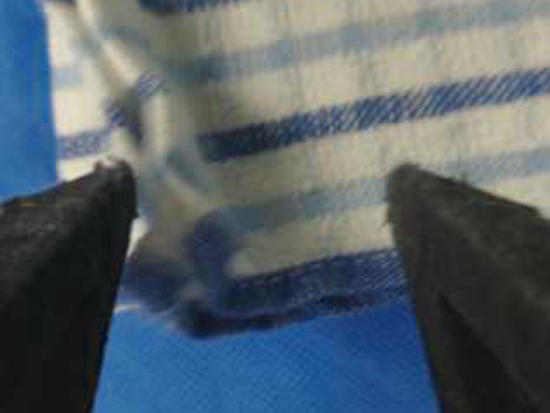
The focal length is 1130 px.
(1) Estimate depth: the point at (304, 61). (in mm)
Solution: I'd say 196 mm.
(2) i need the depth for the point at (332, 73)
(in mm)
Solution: Roughly 195 mm.
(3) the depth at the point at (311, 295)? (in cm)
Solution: That's 19.8 cm.
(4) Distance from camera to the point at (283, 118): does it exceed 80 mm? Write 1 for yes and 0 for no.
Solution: 1
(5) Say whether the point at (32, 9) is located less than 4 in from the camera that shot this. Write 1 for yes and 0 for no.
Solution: 0
